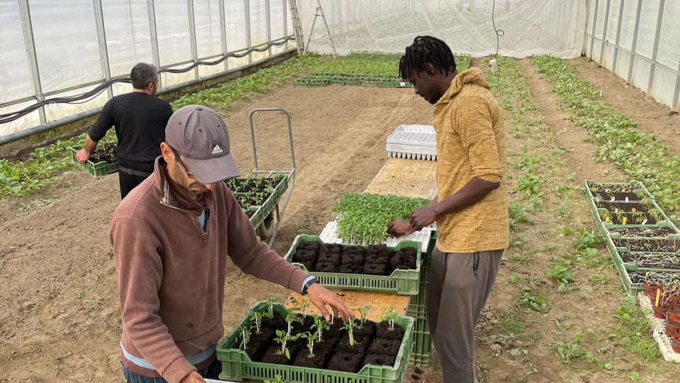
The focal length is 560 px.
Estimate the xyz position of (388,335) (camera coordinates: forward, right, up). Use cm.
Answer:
(271, 23, -69)

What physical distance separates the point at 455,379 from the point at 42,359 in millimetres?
3119

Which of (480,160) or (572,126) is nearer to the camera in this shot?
(480,160)

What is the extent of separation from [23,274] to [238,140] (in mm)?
5350

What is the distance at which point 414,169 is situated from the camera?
584 centimetres

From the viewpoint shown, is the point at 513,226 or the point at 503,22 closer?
the point at 513,226

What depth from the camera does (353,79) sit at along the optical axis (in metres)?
16.5

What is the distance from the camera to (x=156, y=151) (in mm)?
5195

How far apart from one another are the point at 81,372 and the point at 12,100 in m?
7.00

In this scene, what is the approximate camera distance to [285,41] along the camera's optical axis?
879 inches

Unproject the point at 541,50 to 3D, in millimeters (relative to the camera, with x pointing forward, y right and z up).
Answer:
(22344, 7996, 5579)

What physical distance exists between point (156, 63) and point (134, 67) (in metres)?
9.00

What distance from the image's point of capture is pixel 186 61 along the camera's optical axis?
15.0 m

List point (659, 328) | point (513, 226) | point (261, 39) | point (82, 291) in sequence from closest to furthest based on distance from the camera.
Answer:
1. point (659, 328)
2. point (82, 291)
3. point (513, 226)
4. point (261, 39)

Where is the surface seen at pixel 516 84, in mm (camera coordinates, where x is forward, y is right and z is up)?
(16203, 5065, 3088)

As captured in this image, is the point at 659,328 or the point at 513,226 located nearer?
the point at 659,328

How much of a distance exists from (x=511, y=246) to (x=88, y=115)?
8.67m

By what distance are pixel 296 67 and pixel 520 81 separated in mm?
7527

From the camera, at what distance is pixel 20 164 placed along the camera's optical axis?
869 centimetres

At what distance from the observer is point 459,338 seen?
3.15 meters

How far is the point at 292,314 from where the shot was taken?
2.74 metres

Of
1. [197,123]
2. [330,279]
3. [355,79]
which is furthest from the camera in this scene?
[355,79]

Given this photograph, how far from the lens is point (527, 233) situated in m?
6.52
